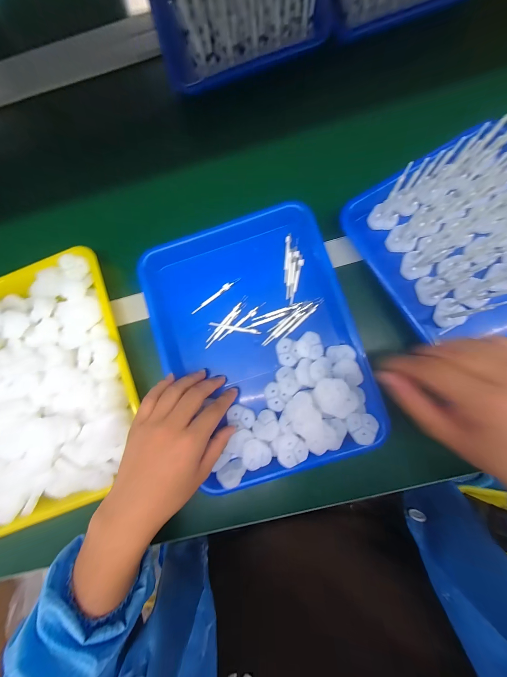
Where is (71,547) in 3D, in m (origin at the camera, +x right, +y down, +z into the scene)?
(-0.183, 0.210, 0.252)

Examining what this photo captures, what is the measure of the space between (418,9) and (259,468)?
2.287ft

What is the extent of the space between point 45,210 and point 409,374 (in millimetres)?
1094

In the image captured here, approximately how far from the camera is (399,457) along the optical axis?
37.6 centimetres

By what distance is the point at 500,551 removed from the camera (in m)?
0.259

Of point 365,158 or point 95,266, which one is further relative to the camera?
point 365,158

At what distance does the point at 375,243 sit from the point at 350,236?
38 millimetres

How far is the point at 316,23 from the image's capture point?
0.373 meters

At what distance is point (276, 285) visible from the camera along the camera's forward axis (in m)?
0.352

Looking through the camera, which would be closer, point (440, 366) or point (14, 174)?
point (440, 366)

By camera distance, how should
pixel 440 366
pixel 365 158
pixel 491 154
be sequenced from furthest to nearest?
pixel 365 158 → pixel 491 154 → pixel 440 366

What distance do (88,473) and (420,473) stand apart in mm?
444

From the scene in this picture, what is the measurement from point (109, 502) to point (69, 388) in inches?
6.23

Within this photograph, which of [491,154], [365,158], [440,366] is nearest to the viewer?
[440,366]

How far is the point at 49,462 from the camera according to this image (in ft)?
1.053

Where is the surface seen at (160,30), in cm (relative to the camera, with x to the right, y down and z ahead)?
(-14.4, -47.4, 38.7)

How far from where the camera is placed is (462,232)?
31.6 centimetres

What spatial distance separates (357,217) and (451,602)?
41.2 cm

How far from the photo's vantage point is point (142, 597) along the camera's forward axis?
0.805 feet

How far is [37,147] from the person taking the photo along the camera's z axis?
72.3cm

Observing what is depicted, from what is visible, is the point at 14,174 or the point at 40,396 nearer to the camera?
the point at 40,396

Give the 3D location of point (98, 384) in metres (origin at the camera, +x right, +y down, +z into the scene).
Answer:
(-0.202, 0.061, 0.328)

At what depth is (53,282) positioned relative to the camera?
1.159 feet
